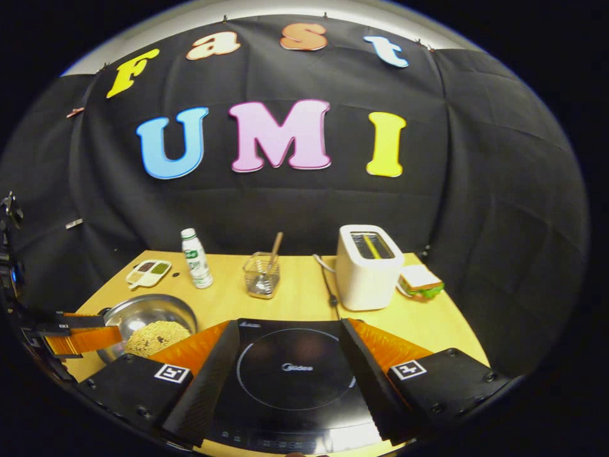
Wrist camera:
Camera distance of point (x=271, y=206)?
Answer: 31.3 inches
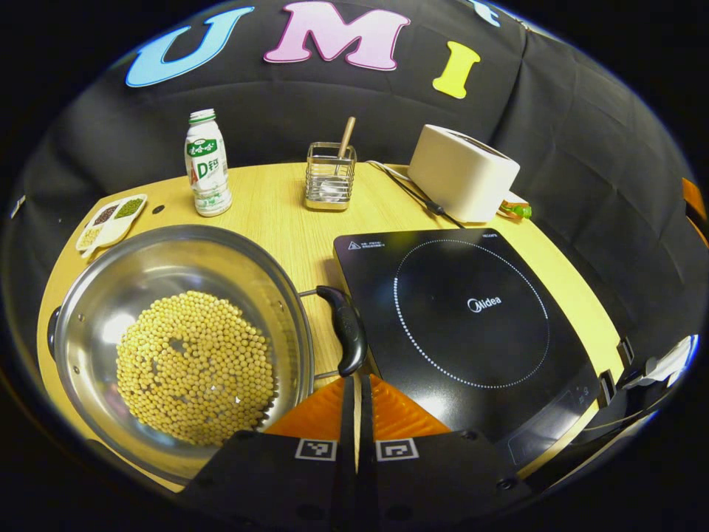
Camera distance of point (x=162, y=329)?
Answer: 6.7 inches
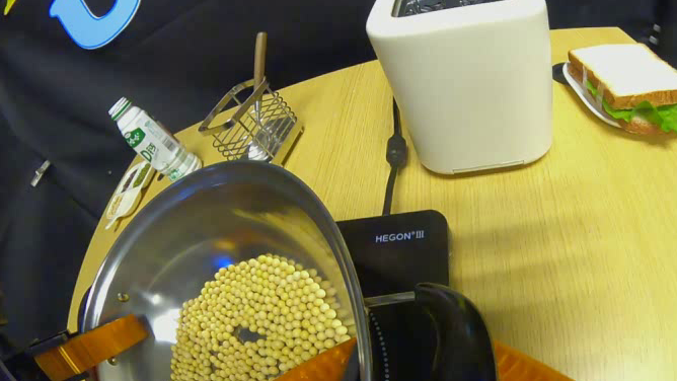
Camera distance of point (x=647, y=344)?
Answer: 4.3 inches
